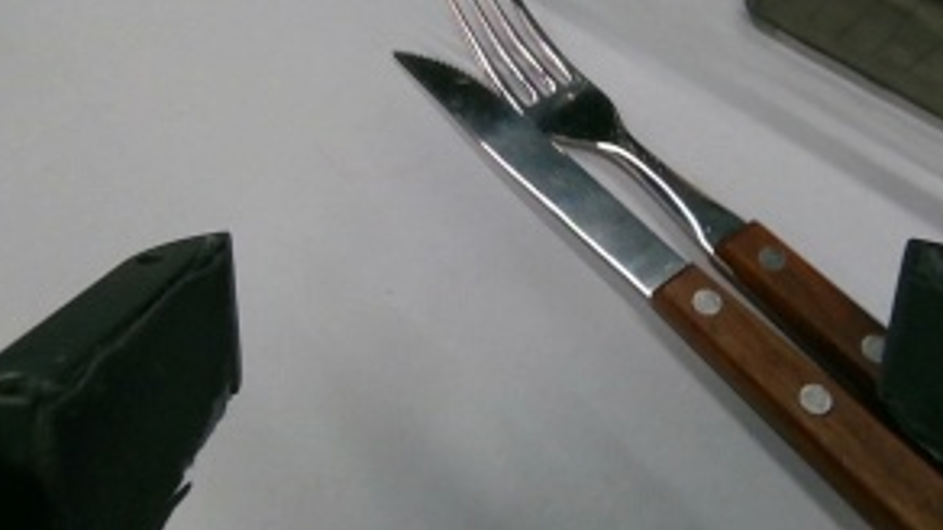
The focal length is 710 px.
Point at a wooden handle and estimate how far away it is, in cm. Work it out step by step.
Location: (838, 331)
Endpoints: (788, 334), (831, 286)
Size in the image = sqrt((831 - 788)**2 + (334 - 286)**2) = 64 px
Actual size ~ 1.3 cm
Depth = focal length * actual size / size in the image = 710 * 1.3 / 64 = 14.4 cm
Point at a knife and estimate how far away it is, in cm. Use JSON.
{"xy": [931, 521], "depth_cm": 11.9}
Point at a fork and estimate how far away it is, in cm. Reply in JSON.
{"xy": [528, 69], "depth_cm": 20.1}
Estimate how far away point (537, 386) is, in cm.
14.5
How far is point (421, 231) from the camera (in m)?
0.170
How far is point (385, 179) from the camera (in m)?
0.180
